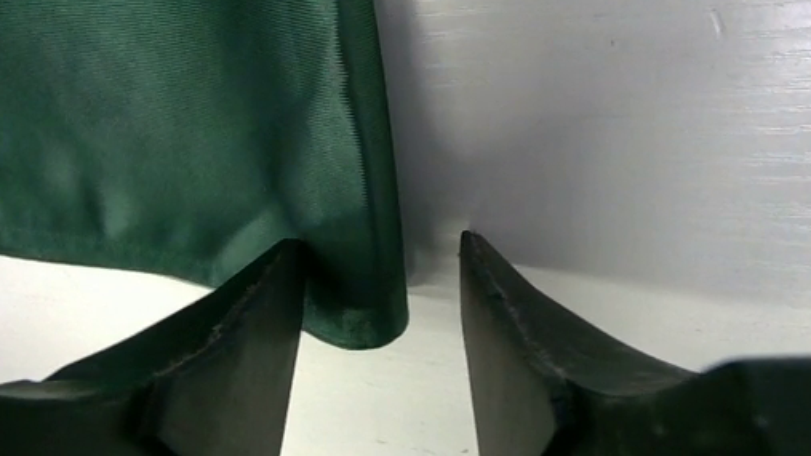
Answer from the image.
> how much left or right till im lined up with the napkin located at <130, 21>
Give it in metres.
0.058 meters left
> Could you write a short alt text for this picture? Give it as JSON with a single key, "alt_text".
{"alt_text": "Dark gripper fingers at the corner of a green cloth lying on a pale surface"}
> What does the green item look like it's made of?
Woven fabric
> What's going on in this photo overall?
A green cloth with hemmed edges lies on a pale, slightly scuffed surface, with one corner pointing toward the bottom of the view. Two dark gripper fingers reach in from the bottom, the left one overlapping the cloth near that corner and the right one over the bare surface.
